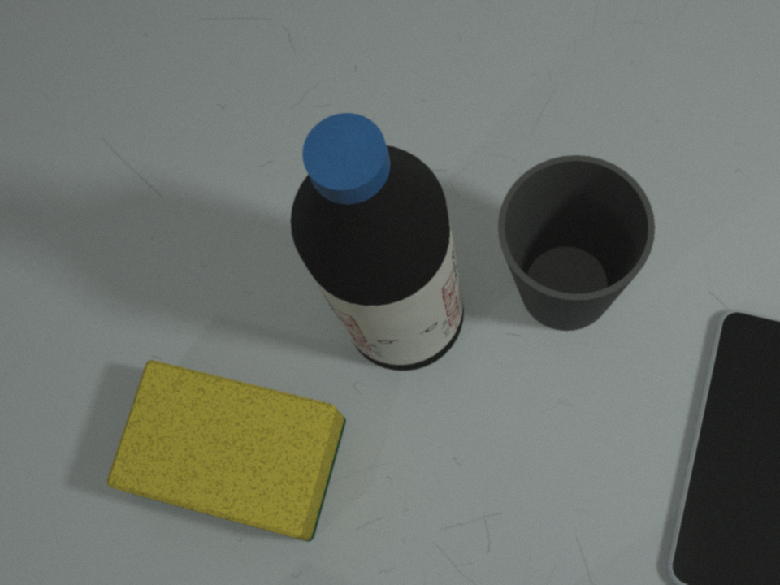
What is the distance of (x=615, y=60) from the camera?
23.18 inches

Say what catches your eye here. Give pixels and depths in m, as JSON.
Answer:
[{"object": "cup", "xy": [574, 238], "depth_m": 0.545}]

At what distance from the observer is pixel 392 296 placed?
0.423 metres

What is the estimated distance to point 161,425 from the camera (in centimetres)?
51.9

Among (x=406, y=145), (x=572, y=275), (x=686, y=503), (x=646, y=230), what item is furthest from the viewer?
(x=406, y=145)

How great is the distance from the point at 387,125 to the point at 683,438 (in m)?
0.240

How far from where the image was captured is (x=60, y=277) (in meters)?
0.589

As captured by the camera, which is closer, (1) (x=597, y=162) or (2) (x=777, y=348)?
(1) (x=597, y=162)

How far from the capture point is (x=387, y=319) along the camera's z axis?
452mm

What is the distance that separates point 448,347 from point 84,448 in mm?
206

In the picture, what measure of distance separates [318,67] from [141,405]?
22.8cm

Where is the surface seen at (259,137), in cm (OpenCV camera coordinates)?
(-7.7, -9.1, 60.1)

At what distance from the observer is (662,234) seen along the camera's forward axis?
1.821 feet

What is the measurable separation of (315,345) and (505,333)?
104 mm

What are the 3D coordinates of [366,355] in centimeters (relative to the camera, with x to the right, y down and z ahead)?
(-1.2, 3.3, 54.1)

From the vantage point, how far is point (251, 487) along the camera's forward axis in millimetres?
504

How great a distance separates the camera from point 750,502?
50.1 centimetres

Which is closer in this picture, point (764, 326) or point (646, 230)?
point (646, 230)
